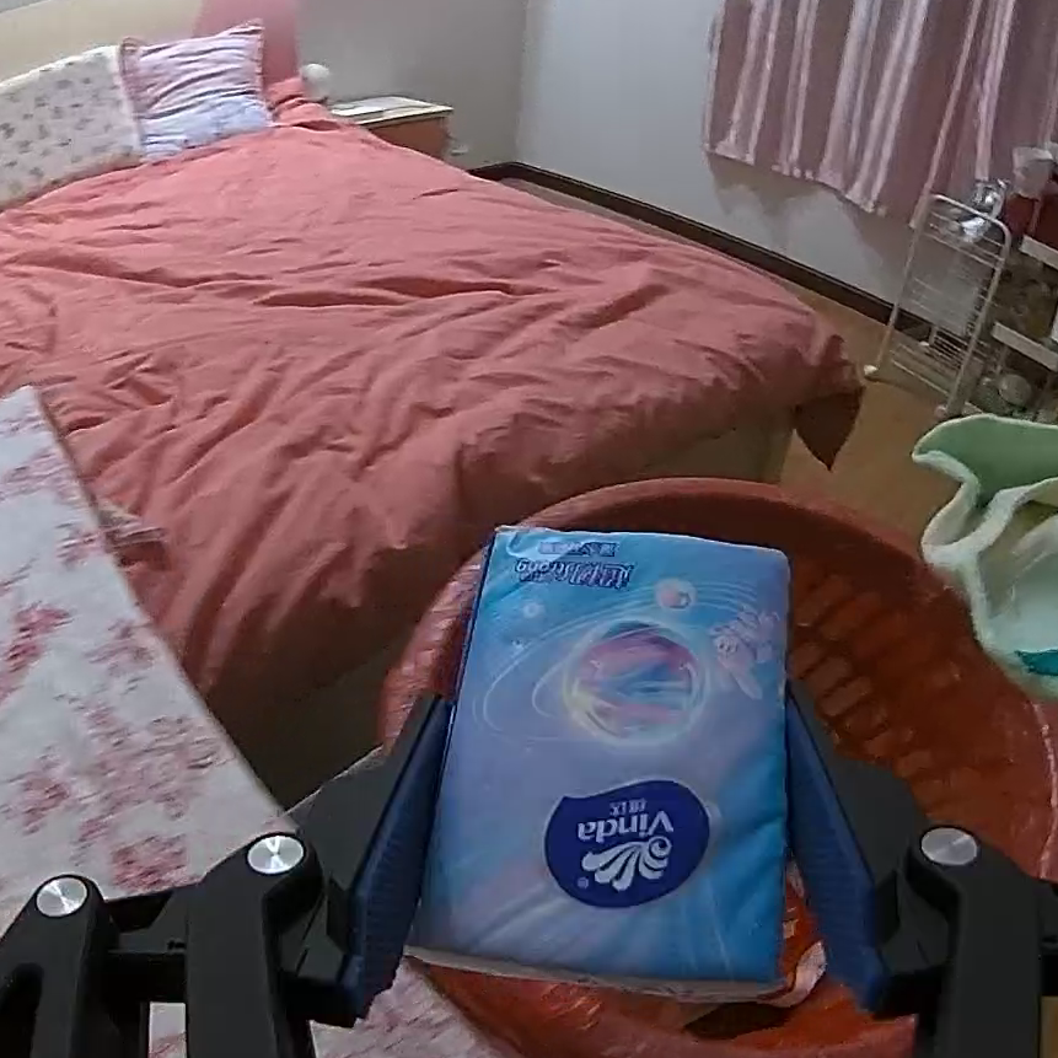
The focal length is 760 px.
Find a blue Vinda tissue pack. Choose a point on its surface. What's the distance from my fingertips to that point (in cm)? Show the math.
Where the fingertips would meet: pixel (613, 718), depth ≈ 13.1 cm
Blue Vinda tissue pack: pixel (608, 817), depth ≈ 9.6 cm
Ahead = object depth − fingertip depth = 9.6 − 13.1 = -3.5 cm
Right of the fingertips ≈ -0.1 cm
Down from the fingertips ≈ 0.5 cm
Distance = √(ahead² + right² + down²) = √((-3.5)² + (-0.1)² + 0.5²) = 3.5 cm
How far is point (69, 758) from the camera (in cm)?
20.6
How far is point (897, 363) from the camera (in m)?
2.112
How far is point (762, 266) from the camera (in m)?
2.567
